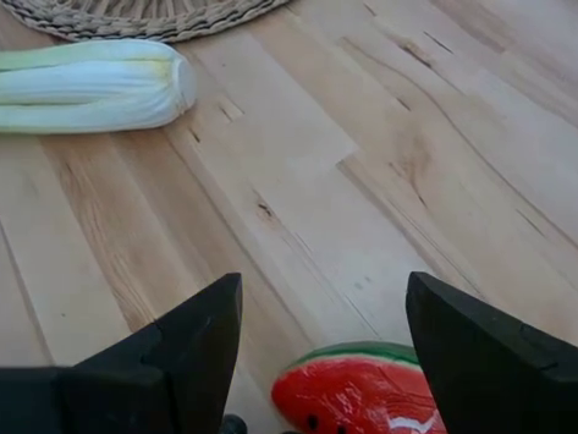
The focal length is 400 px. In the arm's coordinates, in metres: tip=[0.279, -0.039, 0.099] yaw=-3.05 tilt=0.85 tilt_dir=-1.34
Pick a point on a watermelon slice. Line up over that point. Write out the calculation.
Watermelon slice: pixel (364, 394)
Where the gripper would land: (341, 342)
Gap right in the picture ~ 0.009 m
Gap up in the picture ~ -0.022 m
Picture right, in the arm's axes = (cos(yaw), sin(yaw)) = (cos(-3.05), sin(-3.05)) = (-0.996, -0.091)
Picture up, in the arm's axes = (-sin(yaw), cos(yaw)) = (0.091, -0.996)
Move = gap right * picture right + gap up * picture up = 0.009 * (-0.996, -0.091) + (-0.022) * (0.091, -0.996) = (-0.011, 0.021) m
New position = tip + move = (0.279, -0.039) + (-0.011, 0.021) = (0.268, -0.018) m
Distance to move = sqrt((-0.011)**2 + 0.021**2) = 0.024 m
Lined up before moving (within 0.02 m)? 0.024 >= 0.02, so no
